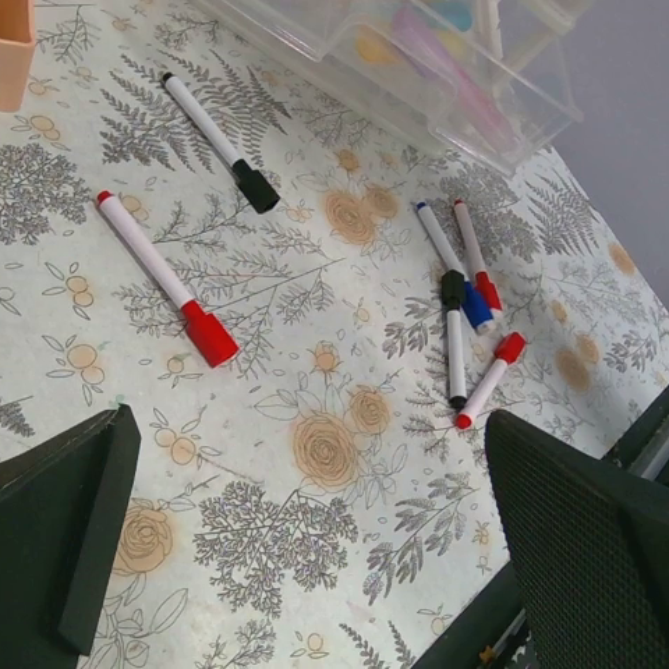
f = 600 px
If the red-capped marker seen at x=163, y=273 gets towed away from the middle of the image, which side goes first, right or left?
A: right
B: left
B

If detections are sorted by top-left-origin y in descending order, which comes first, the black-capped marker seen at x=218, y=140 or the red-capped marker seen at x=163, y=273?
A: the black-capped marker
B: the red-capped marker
B

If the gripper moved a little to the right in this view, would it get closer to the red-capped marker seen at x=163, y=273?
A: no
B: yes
A

